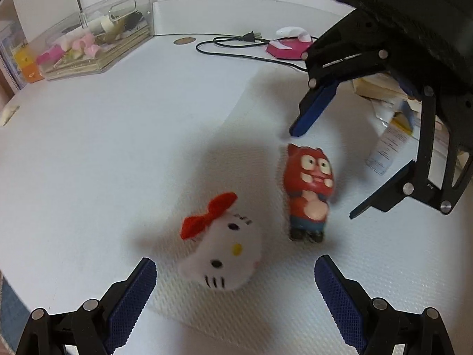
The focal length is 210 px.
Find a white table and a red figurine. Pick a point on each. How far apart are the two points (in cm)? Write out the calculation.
White table: at (97, 161), depth ≈ 20.4 cm
Red figurine: at (309, 192), depth ≈ 14.5 cm
Offset across the image ≈ 21.3 cm
Depth offset = 20.4 - 14.5 = 5.9 cm
Distance = √(offset across the image² + depth offset²) = √(21.3² + 5.9²) = 22.1 cm
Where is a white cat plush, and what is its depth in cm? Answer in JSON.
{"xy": [220, 255], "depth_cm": 12.8}
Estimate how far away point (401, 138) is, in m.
0.145
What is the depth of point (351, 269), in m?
0.151
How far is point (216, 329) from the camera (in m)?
0.135
